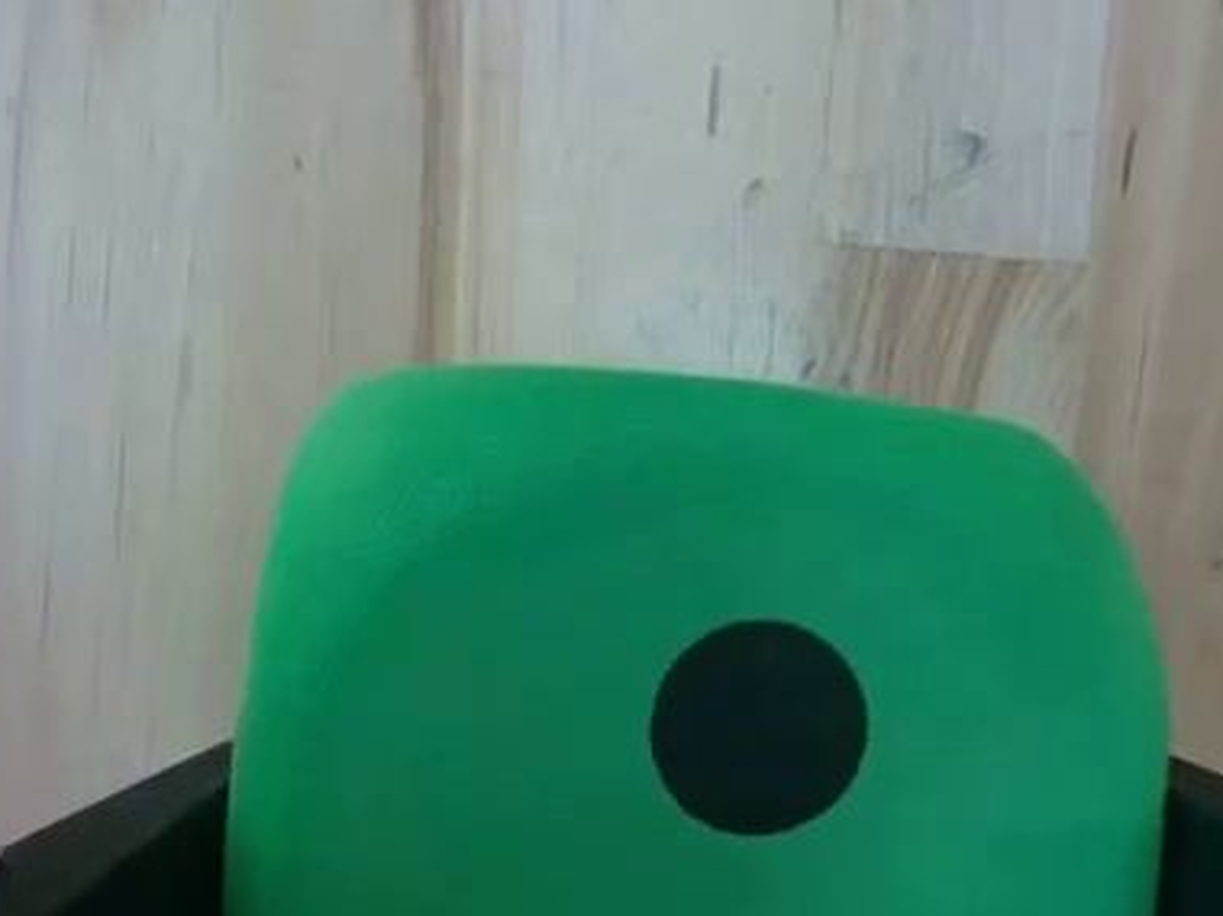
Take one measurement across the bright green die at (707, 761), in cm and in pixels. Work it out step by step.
Actual size ≈ 7.3 cm
Endpoints: (237, 761), (1163, 761)
Apparent size = 1163 - 237 = 926 px
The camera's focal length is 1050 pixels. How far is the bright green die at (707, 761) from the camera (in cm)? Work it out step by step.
Distance from the camera = focal length * actual size / apparent size = 1050 * 7.3 / 926 = 8.3 cm
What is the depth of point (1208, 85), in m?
0.154
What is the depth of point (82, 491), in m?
0.147
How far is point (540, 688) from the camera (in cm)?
7.8
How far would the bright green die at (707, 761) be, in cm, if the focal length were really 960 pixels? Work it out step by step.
Distance from the camera = focal length * actual size / apparent size = 960 * 7.3 / 926 = 7.6 cm
